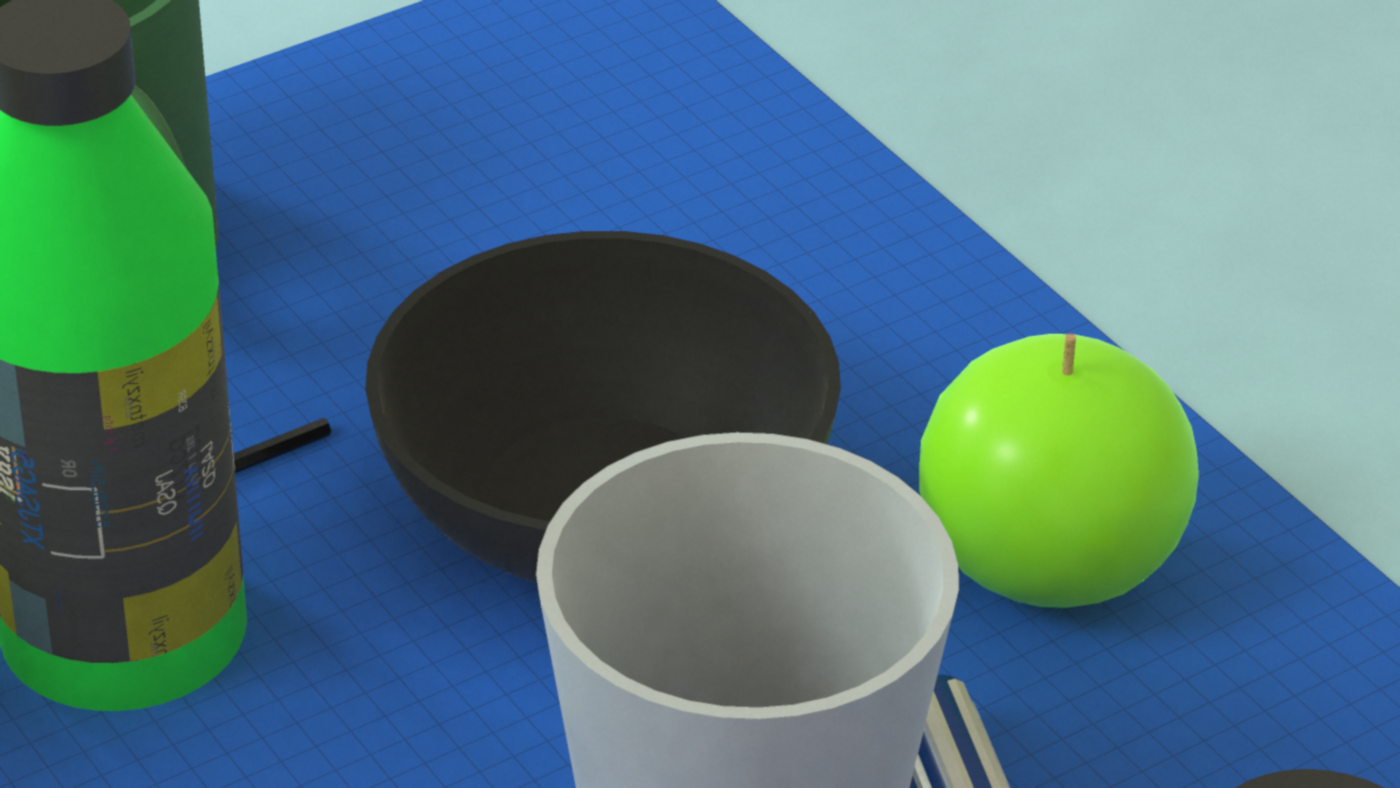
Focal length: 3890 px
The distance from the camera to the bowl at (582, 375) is 95.0 cm.
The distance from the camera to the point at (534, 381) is 94.7 cm.
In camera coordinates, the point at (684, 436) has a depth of 94.3 cm.
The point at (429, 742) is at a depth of 86.9 cm.
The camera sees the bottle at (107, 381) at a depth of 81.4 cm.
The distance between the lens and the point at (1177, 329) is 98.7 cm.
